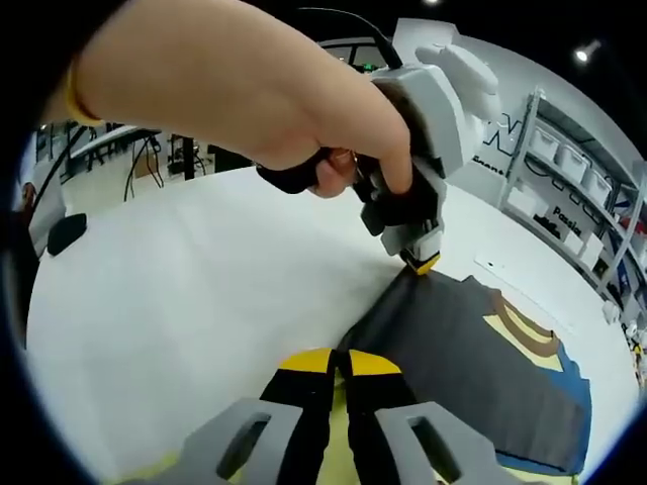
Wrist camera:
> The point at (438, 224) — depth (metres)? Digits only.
0.124
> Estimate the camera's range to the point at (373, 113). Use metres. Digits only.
0.069
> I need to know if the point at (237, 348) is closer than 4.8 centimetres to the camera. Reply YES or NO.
NO
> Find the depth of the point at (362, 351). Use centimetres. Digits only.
12.4
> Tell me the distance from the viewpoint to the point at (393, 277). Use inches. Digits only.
8.0
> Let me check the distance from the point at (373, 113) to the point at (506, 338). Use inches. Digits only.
8.8
